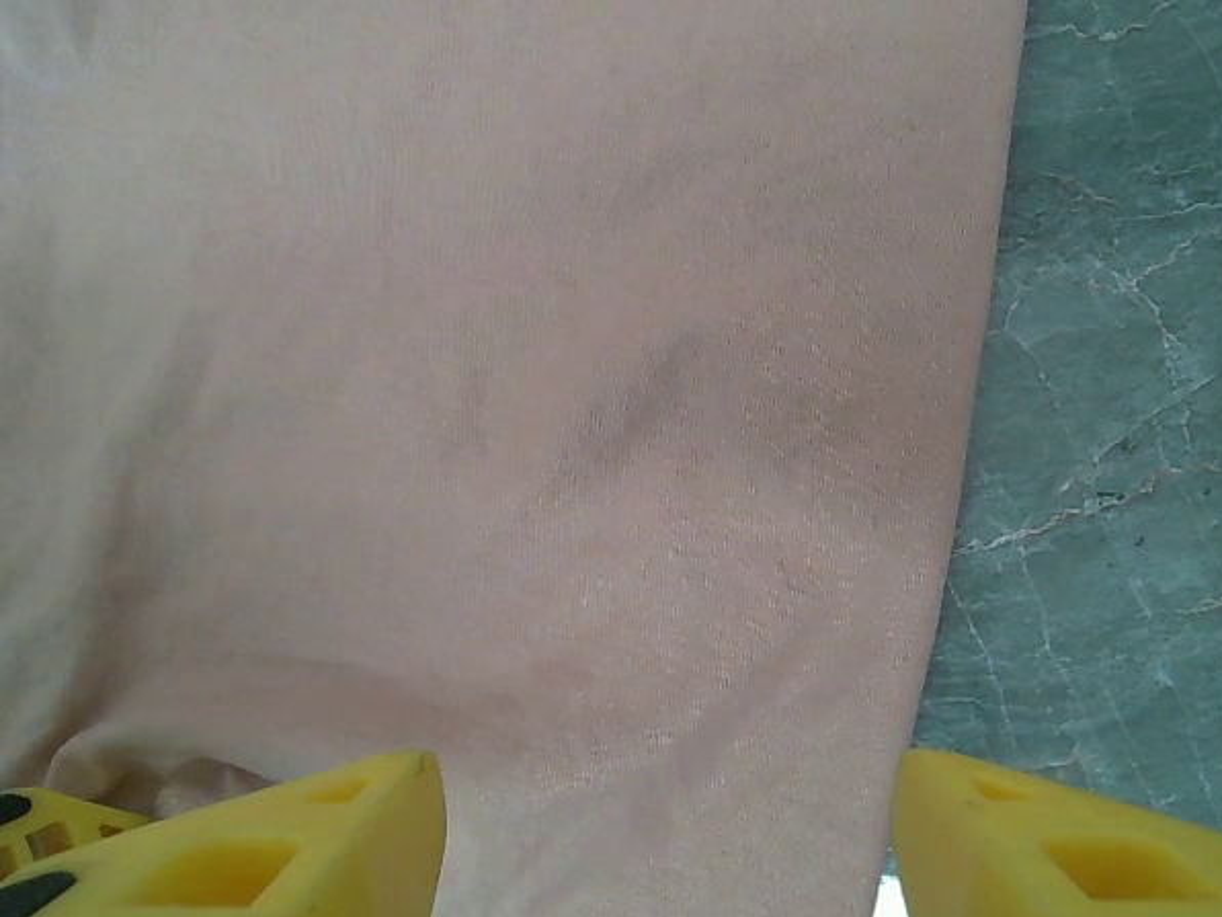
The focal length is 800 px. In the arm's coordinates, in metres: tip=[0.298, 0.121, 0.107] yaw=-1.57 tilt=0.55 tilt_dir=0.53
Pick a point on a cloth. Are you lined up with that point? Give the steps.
Cloth: at (489, 368)
Going straight down, the gripper lands at: (786, 647)
Offset right in the image ≈ -0.073 m
Offset up in the image ≈ 0.066 m
Image right, in the arm's axes = (cos(yaw), sin(yaw)) = (cos(-1.57), sin(-1.57)) = (0.001, -1.000)
Image up, in the arm's axes = (-sin(yaw), cos(yaw)) = (1.000, 0.001)
Move = offset right × image right + offset up × image up = -0.073 × (0.001, -1.000) + 0.066 × (1.000, 0.001) = (0.066, 0.073) m
Goal = tip + move = (0.298, 0.121) + (0.066, 0.073) = (0.364, 0.194) m
Distance to move = √(0.066² + 0.073²) = 0.098 m
Lined up (within 0.02 m)? 0.098 ≥ 0.02, so no
